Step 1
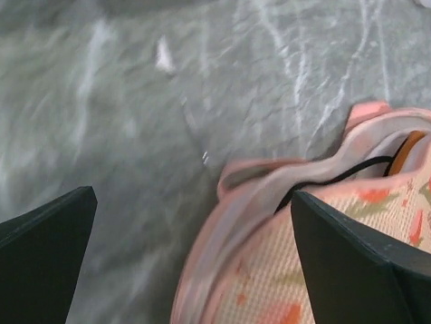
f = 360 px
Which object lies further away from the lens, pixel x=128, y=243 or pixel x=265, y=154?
pixel x=265, y=154

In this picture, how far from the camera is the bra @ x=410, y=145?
around 0.251 meters

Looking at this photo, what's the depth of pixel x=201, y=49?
around 0.227 meters

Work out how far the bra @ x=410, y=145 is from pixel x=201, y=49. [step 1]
around 0.161 meters

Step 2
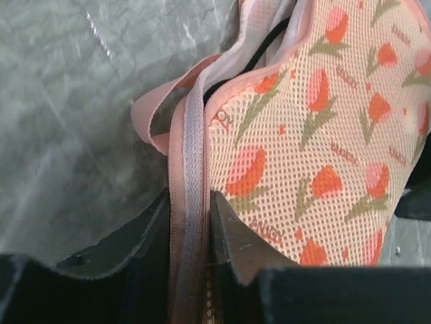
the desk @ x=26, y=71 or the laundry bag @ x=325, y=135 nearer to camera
the desk

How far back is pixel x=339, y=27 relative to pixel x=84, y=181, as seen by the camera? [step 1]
around 0.106 meters

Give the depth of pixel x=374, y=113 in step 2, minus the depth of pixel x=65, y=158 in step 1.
0.047 meters

